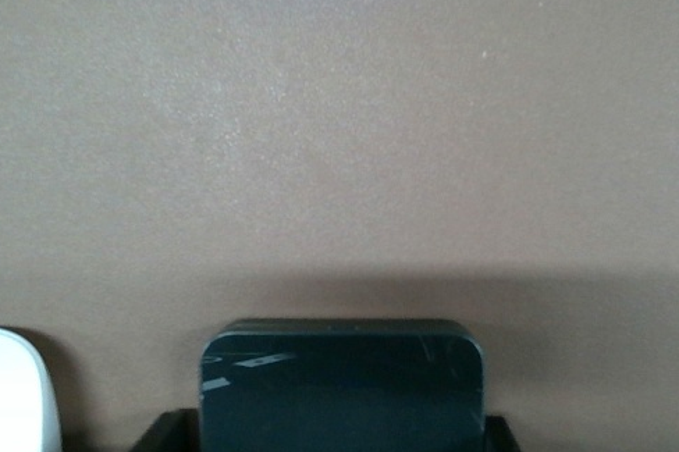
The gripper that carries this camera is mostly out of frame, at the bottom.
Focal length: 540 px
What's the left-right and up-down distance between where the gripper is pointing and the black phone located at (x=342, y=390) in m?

Right 0.003 meters; up 0.026 meters

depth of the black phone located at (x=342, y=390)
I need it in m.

0.132 meters

